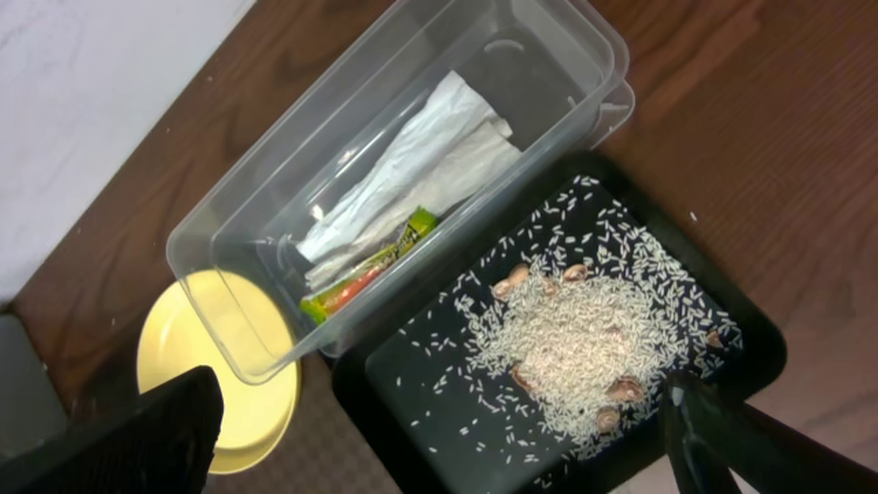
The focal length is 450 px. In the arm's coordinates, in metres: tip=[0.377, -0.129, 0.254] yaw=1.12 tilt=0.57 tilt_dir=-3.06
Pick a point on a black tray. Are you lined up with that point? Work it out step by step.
Black tray: pixel (458, 468)
Going straight down, the gripper lands at: (541, 310)
Gap right in the image ≈ -0.065 m
Gap up in the image ≈ -0.129 m
Image right, in the arm's axes = (cos(yaw), sin(yaw)) = (cos(1.12), sin(1.12)) = (0.436, 0.900)
Image up, in the arm's axes = (-sin(yaw), cos(yaw)) = (-0.900, 0.436)
Move = gap right × image right + gap up × image up = -0.065 × (0.436, 0.900) + (-0.129) × (-0.900, 0.436) = (0.088, -0.115) m
Goal = tip + move = (0.377, -0.129) + (0.088, -0.115) = (0.465, -0.244) m
Distance to move = √(0.088² + (-0.115)²) = 0.145 m
Lined up (within 0.02 m)? 0.145 ≥ 0.02, so no
